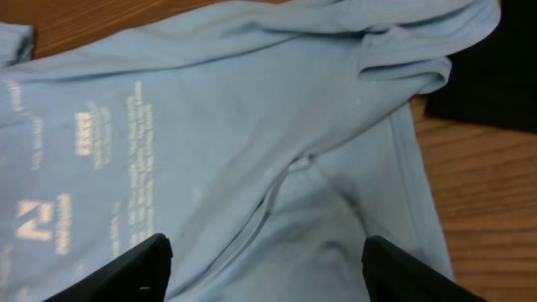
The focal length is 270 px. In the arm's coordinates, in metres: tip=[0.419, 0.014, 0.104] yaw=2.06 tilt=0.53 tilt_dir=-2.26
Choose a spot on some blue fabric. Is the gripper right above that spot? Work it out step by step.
Blue fabric: at (211, 130)
Where the gripper would land: (299, 205)
Gap right in the picture ≈ -0.072 m
Gap up in the picture ≈ 0.059 m
Picture right, in the arm's axes = (cos(yaw), sin(yaw)) = (cos(2.06), sin(2.06)) = (-0.470, 0.883)
Picture up, in the arm's axes = (-sin(yaw), cos(yaw)) = (-0.883, -0.470)
Move = gap right · picture right + gap up · picture up = -0.072 · (-0.470, 0.883) + 0.059 · (-0.883, -0.470) = (-0.018, -0.091) m
Goal = tip + move = (0.419, 0.014) + (-0.018, -0.091) = (0.401, -0.077) m
Length of the move = √((-0.018)² + (-0.091)²) = 0.093 m
Lined up (within 0.02 m)? 0.093 ≥ 0.02, so no
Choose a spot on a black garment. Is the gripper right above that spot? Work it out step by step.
Black garment: at (487, 96)
Where the gripper would land: (299, 205)
Gap right in the picture ≈ 0.122 m
Gap up in the picture ≈ 0.073 m
Picture right, in the arm's axes = (cos(yaw), sin(yaw)) = (cos(2.06), sin(2.06)) = (-0.470, 0.883)
Picture up, in the arm's axes = (-sin(yaw), cos(yaw)) = (-0.883, -0.470)
Move = gap right · picture right + gap up · picture up = 0.122 · (-0.470, 0.883) + 0.073 · (-0.883, -0.470) = (-0.122, 0.073) m
Goal = tip + move = (0.419, 0.014) + (-0.122, 0.073) = (0.297, 0.087) m
Length of the move = √((-0.122)² + 0.073²) = 0.142 m
Lined up (within 0.02 m)? 0.142 ≥ 0.02, so no
